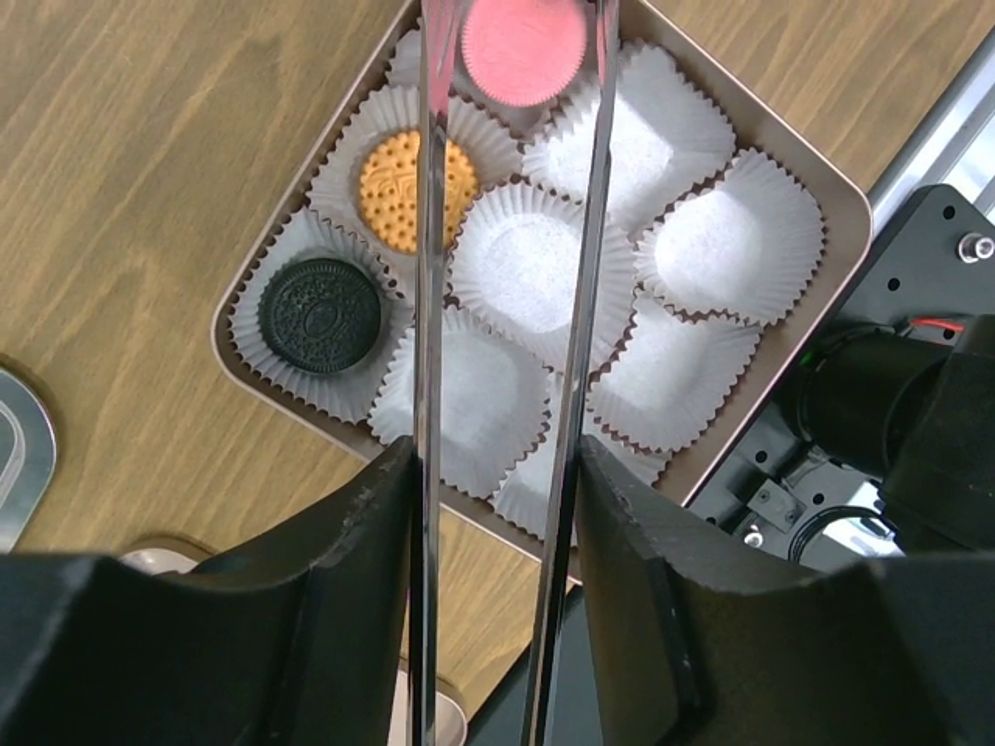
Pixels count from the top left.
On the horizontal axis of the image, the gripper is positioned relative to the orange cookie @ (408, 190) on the right.
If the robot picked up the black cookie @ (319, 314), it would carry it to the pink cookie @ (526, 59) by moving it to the right in the frame.
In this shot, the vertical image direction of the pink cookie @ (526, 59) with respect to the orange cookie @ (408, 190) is up.
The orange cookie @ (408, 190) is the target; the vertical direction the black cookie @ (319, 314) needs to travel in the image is up.
